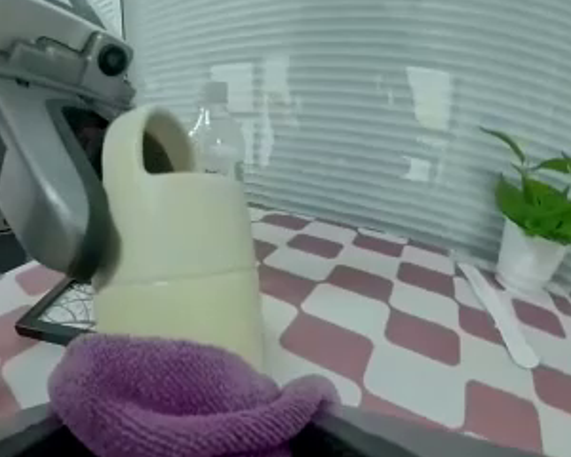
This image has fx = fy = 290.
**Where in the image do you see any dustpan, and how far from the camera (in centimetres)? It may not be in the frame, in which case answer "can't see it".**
can't see it

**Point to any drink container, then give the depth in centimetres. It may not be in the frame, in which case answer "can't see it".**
(170, 244), 6.9 centimetres

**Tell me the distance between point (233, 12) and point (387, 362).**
roughly 68.0 centimetres

